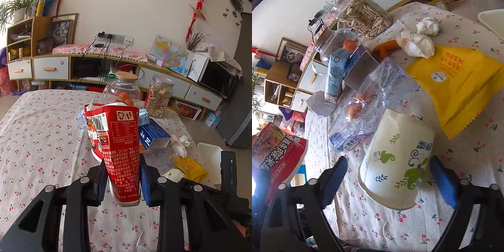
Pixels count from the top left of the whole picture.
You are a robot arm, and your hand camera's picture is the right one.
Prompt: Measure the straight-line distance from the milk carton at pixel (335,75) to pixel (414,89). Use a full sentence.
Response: The milk carton at pixel (335,75) and pixel (414,89) sit about 15.8 cm from each other.

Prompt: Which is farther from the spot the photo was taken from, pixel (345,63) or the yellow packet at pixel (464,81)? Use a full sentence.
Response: Between pixel (345,63) and the yellow packet at pixel (464,81), the greater distance from the camera belongs to pixel (345,63).

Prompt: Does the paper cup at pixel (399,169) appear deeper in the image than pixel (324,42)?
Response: No.

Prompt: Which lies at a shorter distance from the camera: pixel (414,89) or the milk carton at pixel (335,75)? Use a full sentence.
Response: Between the milk carton at pixel (335,75) and pixel (414,89), the nearer to the camera turns out to be pixel (414,89).

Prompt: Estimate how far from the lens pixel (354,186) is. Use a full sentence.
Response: Looking through the camera, pixel (354,186) is about 19.7 cm away.

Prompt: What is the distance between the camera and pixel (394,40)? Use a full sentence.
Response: Pixel (394,40) appears at a camera distance of 17.6 cm.

